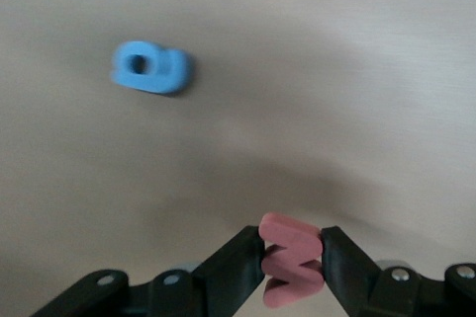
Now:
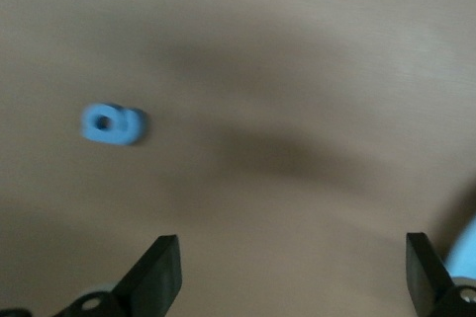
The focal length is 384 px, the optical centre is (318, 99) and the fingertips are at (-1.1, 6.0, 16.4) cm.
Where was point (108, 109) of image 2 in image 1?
[148, 48]
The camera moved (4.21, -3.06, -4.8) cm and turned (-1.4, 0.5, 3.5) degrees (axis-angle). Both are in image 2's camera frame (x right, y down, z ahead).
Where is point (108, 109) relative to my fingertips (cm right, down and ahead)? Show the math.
Same point in image 1: (148, 48)
Lens distortion: small
Corrected for the turn = (148, 48) rotated by (1.4, -0.5, -3.5) degrees = (140, 49)
Disparity in y = 49 − 109 = -60 px
Pixels from centre = 49 − 99 = -50 px
Depth = (focal length × move down − pixels from centre × move ahead) ÷ disparity = (384 × (-3.06) − (-50) × (-4.8)) ÷ (-60) = (-1175.04 − 240) ÷ (-60) = -1415.04 ÷ (-60) = 23.6 cm
Right of the camera = (x − centre x) × depth ÷ focal length = (108 − 318) × 23.6 ÷ 384 = -12.9 cm
Down from the camera = (y − centre y) × depth ÷ focal length = (109 − 99) × 23.6 ÷ 384 = 0.6 cm
From the fingertips = (right, down, depth) − fingertips = (-12.9, 0.6, 23.6) − (-1.1, 6.0, 16.4) = (-11.8, -5.4, 7.2) cm
Would closing now pinch that exact spot? no
